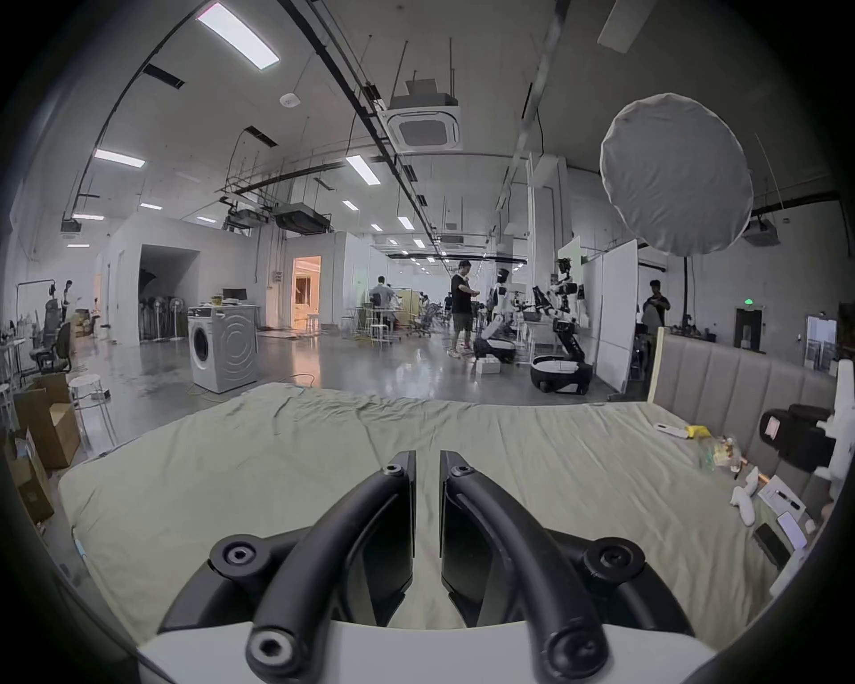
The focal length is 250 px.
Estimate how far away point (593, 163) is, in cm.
440.1
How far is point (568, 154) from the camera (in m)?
4.425
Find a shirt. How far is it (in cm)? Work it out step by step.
Pixel: (461, 300)
Edge pixels: (461, 275), (461, 312)
Apparent size = 312 − 275 = 37 px
Physical size ≈ 64.5 cm
Depth = focal length × physical size ÷ apparent size = 250 × 64.5 ÷ 37 = 435.8 cm
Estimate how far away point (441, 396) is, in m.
2.591
